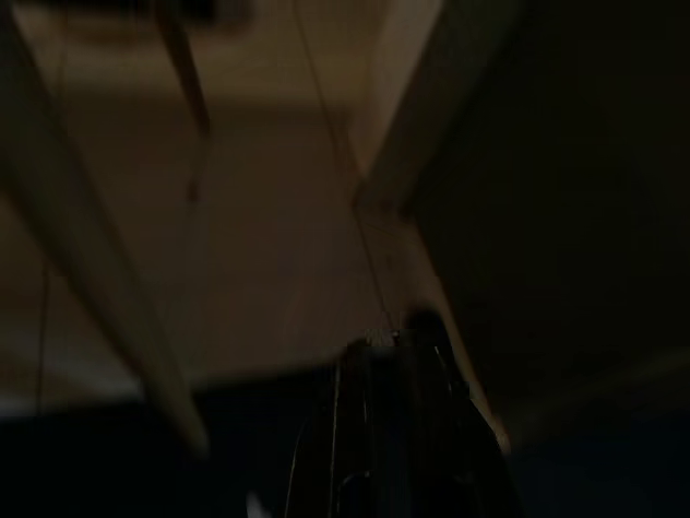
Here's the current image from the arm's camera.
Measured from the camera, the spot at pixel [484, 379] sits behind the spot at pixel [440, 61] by 10 centimetres.
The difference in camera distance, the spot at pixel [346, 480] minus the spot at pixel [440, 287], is -79 centimetres.
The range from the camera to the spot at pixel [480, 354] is 76 centimetres.
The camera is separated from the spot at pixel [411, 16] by 65 centimetres.
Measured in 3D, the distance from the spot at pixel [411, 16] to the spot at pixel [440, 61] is 8 centimetres.
